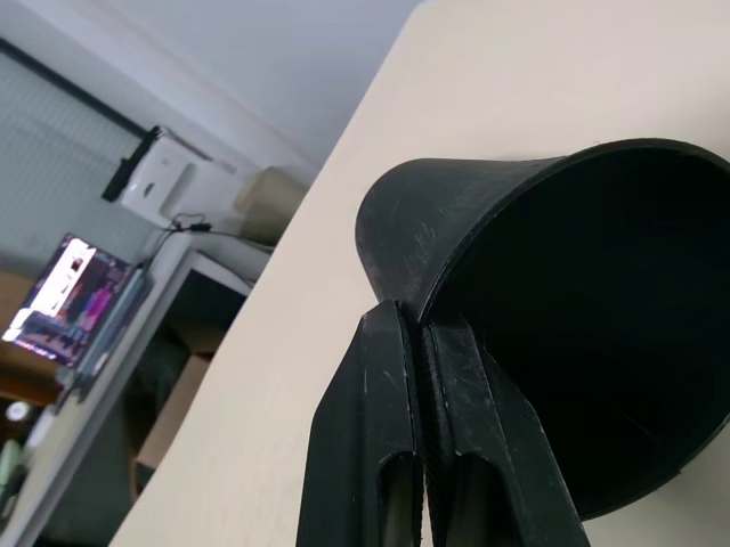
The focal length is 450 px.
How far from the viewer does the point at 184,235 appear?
1080mm

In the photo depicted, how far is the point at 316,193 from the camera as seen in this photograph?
41.0 cm

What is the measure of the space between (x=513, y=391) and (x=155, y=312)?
1.05m

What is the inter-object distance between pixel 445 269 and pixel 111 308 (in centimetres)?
128.1

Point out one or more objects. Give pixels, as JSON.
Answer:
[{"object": "cup", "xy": [548, 342]}]

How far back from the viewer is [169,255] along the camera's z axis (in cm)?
107.5

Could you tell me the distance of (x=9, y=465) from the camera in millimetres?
1117

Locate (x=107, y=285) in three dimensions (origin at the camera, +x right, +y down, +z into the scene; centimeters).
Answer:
(-69.4, 2.5, 119.4)

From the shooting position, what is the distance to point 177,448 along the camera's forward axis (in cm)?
35.5

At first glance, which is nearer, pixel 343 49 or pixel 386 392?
pixel 386 392

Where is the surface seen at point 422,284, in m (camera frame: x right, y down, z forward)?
(0.010, 0.001, 0.082)

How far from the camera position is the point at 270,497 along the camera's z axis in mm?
235

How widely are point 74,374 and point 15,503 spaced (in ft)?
0.97

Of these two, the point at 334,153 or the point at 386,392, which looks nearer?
the point at 386,392

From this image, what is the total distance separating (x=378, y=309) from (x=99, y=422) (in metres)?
1.07

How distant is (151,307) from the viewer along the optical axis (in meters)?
0.99

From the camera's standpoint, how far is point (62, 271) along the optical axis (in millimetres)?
1146

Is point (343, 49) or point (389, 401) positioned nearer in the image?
point (389, 401)
